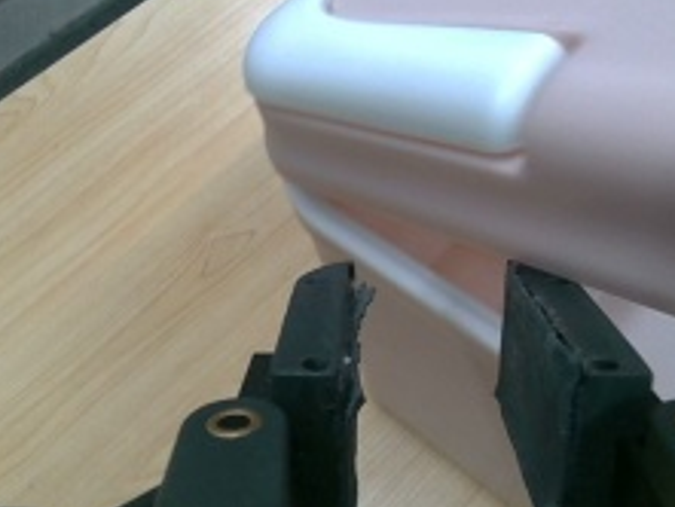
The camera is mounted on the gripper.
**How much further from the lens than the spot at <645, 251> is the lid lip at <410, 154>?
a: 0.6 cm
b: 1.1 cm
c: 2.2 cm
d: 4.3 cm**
c: 2.2 cm

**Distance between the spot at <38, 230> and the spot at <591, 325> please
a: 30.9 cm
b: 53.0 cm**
a: 30.9 cm

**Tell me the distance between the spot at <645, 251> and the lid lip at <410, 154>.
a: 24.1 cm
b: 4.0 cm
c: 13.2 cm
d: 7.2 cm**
b: 4.0 cm

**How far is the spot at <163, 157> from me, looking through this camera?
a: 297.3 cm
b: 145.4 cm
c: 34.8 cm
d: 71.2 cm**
c: 34.8 cm

